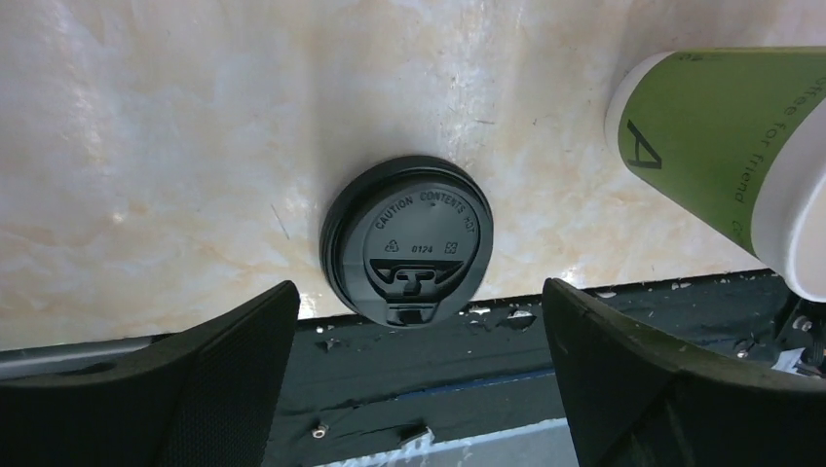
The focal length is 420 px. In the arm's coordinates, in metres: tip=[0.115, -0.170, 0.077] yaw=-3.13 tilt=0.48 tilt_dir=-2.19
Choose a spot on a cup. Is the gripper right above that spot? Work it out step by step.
Cup: at (715, 119)
Where the gripper would land: (385, 223)
Gap right in the picture ≈ 0.115 m
Gap up in the picture ≈ 0.053 m
Picture right, in the arm's axes = (cos(yaw), sin(yaw)) = (cos(-3.13), sin(-3.13)) = (-1.000, -0.012)
Picture up, in the arm's axes = (-sin(yaw), cos(yaw)) = (0.012, -1.000)
Move = gap right * picture right + gap up * picture up = 0.115 * (-1.000, -0.012) + 0.053 * (0.012, -1.000) = (-0.114, -0.054) m
Target = tip + move = (0.115, -0.170) + (-0.114, -0.054) = (0.001, -0.224) m
Length of the move = sqrt((-0.114)^2 + (-0.054)^2) = 0.126 m
Lined up (within 0.02 m)? 0.126 >= 0.02, so no
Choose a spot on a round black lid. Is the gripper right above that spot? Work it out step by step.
Round black lid: at (408, 223)
Where the gripper would land: (385, 223)
Gap right in the picture ≈ 0.011 m
Gap up in the picture ≈ -0.001 m
Picture right, in the arm's axes = (cos(yaw), sin(yaw)) = (cos(-3.13), sin(-3.13)) = (-1.000, -0.012)
Picture up, in the arm's axes = (-sin(yaw), cos(yaw)) = (0.012, -1.000)
Move = gap right * picture right + gap up * picture up = 0.011 * (-1.000, -0.012) + (-0.001) * (0.012, -1.000) = (-0.011, 0.001) m
Target = tip + move = (0.115, -0.170) + (-0.011, 0.001) = (0.104, -0.169) m
Length of the move = sqrt((-0.011)^2 + 0.001^2) = 0.011 m
Lined up (within 0.02 m)? 0.011 < 0.02, so yes
